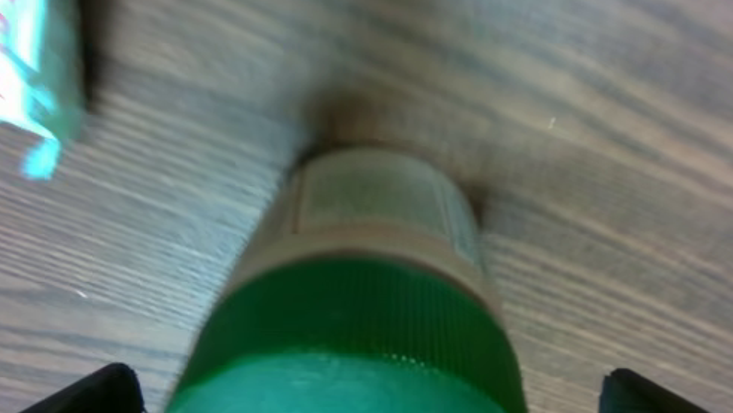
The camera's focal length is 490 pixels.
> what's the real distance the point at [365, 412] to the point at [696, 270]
13.4 centimetres
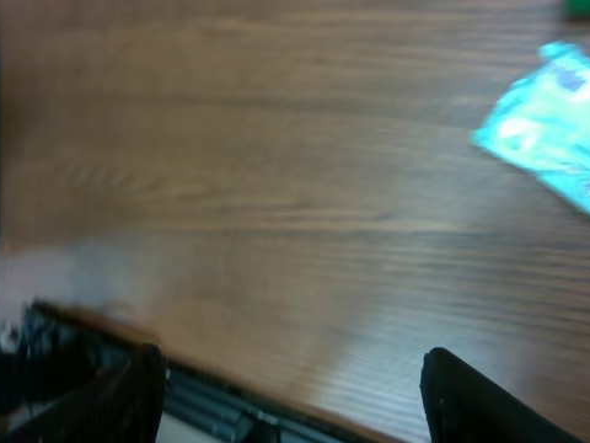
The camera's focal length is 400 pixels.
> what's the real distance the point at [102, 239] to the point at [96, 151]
10.7 centimetres
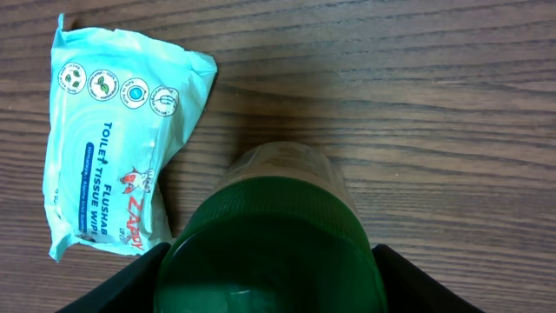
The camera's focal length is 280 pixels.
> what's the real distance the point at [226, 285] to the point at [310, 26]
12.0 centimetres
